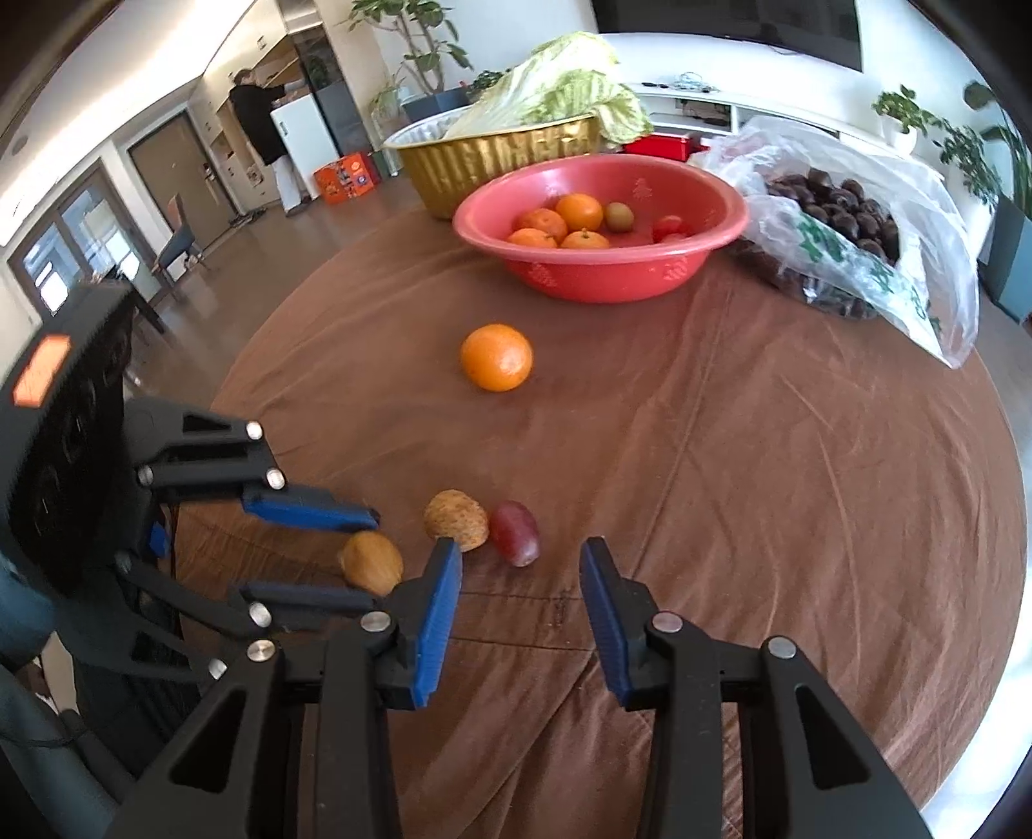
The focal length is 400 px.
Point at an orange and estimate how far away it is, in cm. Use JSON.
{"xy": [496, 356], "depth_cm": 18.7}
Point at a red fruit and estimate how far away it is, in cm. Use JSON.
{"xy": [510, 525], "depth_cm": 14.9}
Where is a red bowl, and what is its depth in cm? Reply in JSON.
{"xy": [618, 281], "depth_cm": 19.5}
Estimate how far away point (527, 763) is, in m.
0.107
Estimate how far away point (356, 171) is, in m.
2.071
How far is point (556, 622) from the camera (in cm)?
13.7
